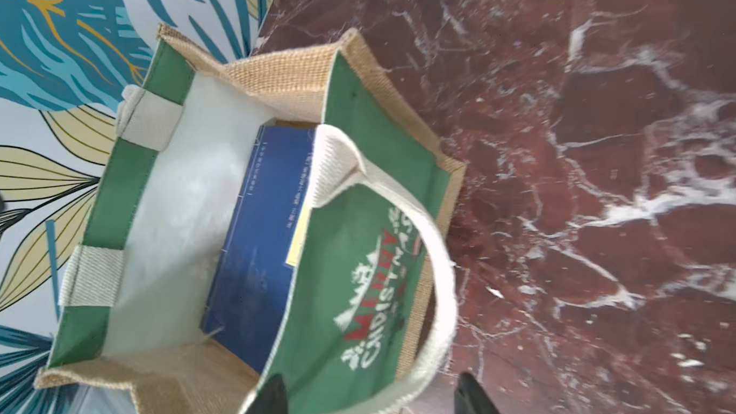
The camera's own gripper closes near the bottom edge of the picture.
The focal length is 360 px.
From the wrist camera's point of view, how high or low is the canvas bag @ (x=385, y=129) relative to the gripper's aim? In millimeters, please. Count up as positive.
6
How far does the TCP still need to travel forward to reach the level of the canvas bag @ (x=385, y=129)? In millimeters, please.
181
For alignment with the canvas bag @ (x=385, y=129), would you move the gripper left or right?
right
